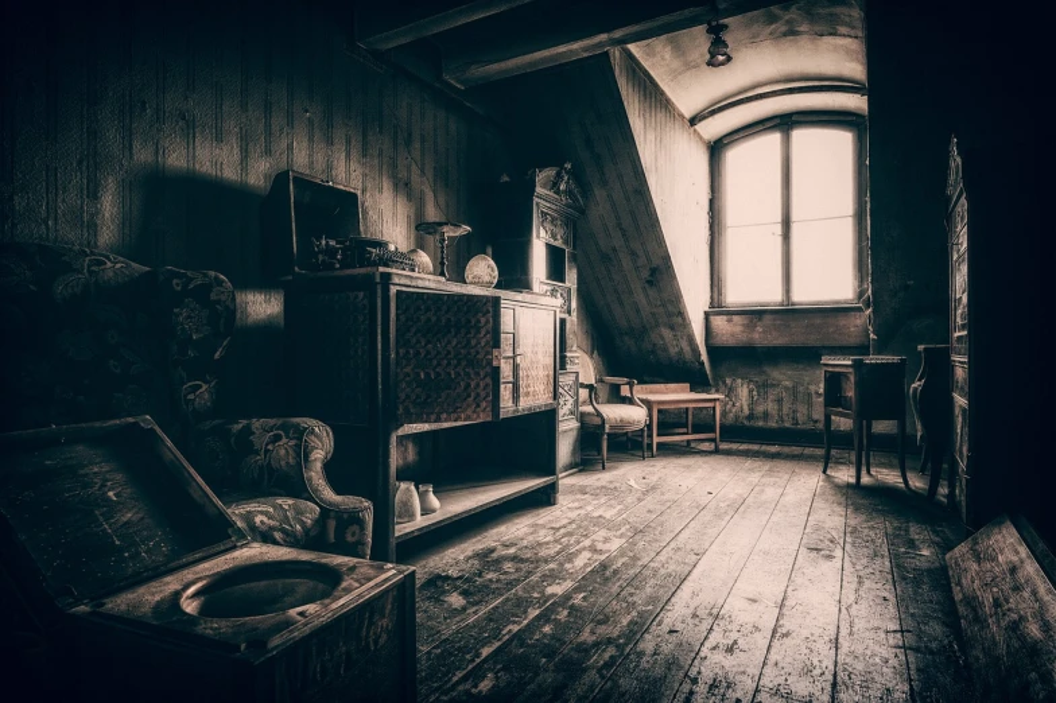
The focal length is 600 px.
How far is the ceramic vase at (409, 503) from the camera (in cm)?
256.2
